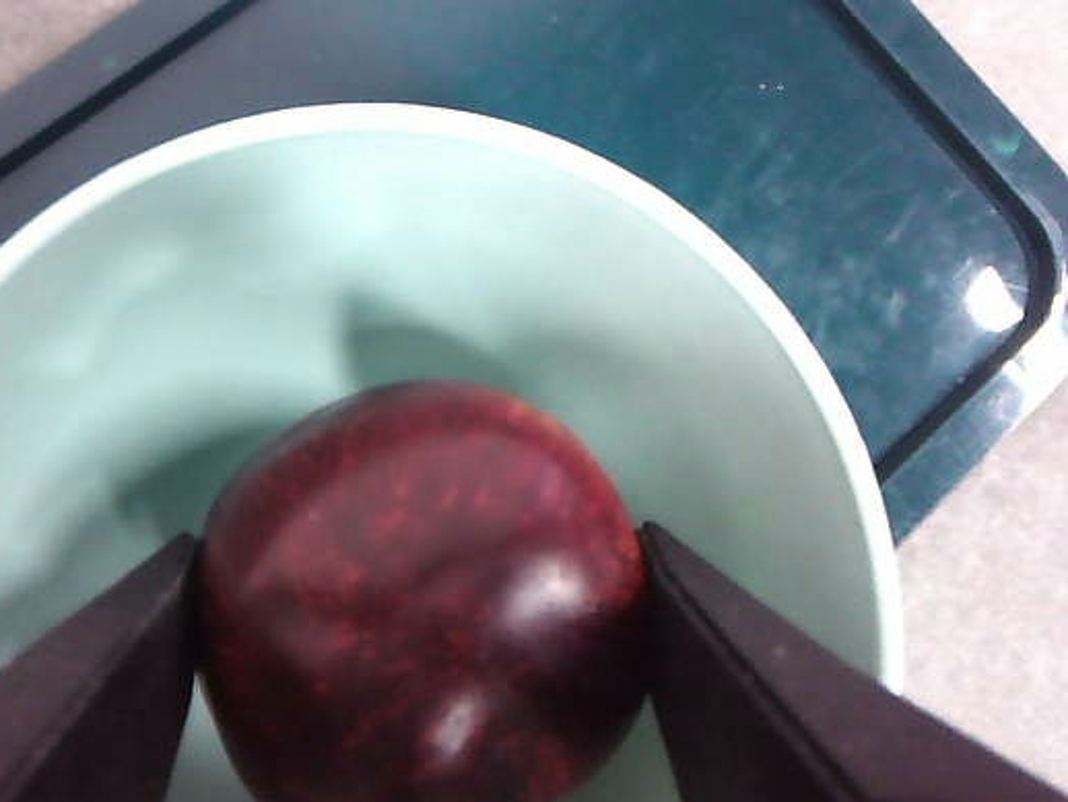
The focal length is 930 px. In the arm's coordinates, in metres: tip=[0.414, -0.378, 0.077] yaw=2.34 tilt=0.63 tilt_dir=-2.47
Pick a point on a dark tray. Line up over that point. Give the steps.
Dark tray: pixel (737, 64)
Where the gripper would land: (431, 556)
Error right in the image ≈ 0.064 m
Error up in the image ≈ 0.097 m
Image right, in the arm's axes = (cos(yaw), sin(yaw)) = (cos(2.34), sin(2.34)) = (-0.696, 0.718)
Image up, in the arm's axes = (-sin(yaw), cos(yaw)) = (-0.718, -0.696)
Move = error right * image right + error up * image up = 0.064 * (-0.696, 0.718) + 0.097 * (-0.718, -0.696) = (-0.114, -0.022) m
Target = tip + move = (0.414, -0.378) + (-0.114, -0.022) = (0.300, -0.400) m
Distance to move = sqrt((-0.114)^2 + (-0.022)^2) = 0.116 m
Already lined up (within 0.02 m)? 0.116 >= 0.02, so no
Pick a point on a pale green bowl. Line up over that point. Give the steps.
Pale green bowl: pixel (56, 372)
Where the gripper would land: (431, 556)
Error right in the image ≈ -0.051 m
Error up in the image ≈ 0.026 m
Image right, in the arm's axes = (cos(yaw), sin(yaw)) = (cos(2.34), sin(2.34)) = (-0.696, 0.718)
Image up, in the arm's axes = (-sin(yaw), cos(yaw)) = (-0.718, -0.696)
Move = error right * image right + error up * image up = -0.051 * (-0.696, 0.718) + 0.026 * (-0.718, -0.696) = (0.017, -0.055) m
Target = tip + move = (0.414, -0.378) + (0.017, -0.055) = (0.431, -0.433) m
Distance to move = sqrt(0.017^2 + (-0.055)^2) = 0.058 m
Already lined up (within 0.02 m)? 0.058 >= 0.02, so no
